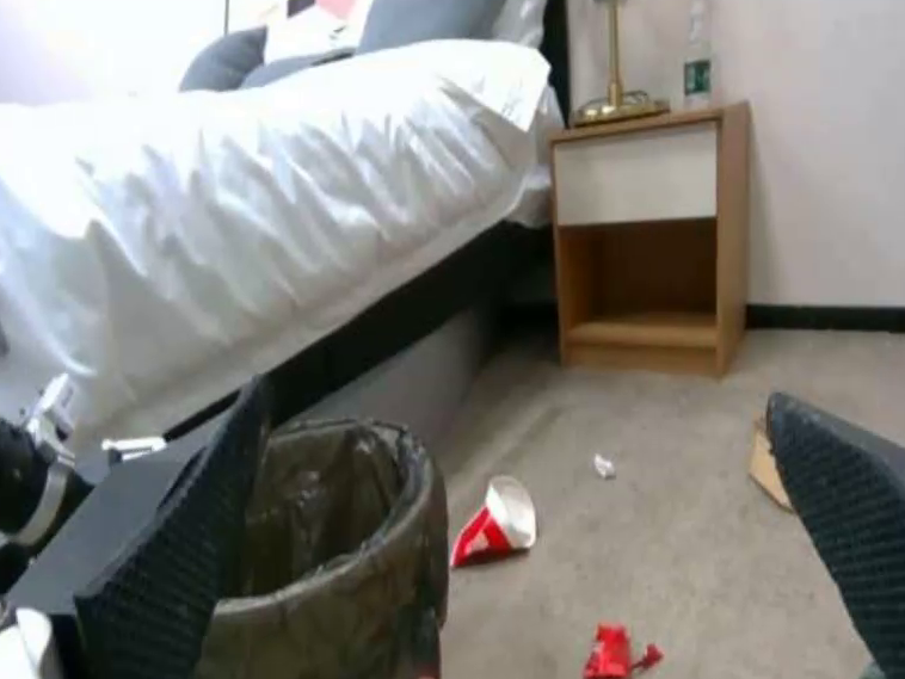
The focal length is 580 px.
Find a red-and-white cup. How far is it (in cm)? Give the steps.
Position in the image: (502, 530)
Edge pixels: (473, 516), (528, 548)
Size in the image = √((528 − 473)² + (548 − 516)²) = 64 px
Actual size ≈ 9.0 cm
Depth = focal length × actual size ÷ size in the image = 580 × 9.0 ÷ 64 = 81.6 cm
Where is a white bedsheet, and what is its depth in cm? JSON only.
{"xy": [172, 244], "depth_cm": 65.4}
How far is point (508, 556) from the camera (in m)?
0.86
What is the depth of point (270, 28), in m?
1.89
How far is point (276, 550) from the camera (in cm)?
58.8
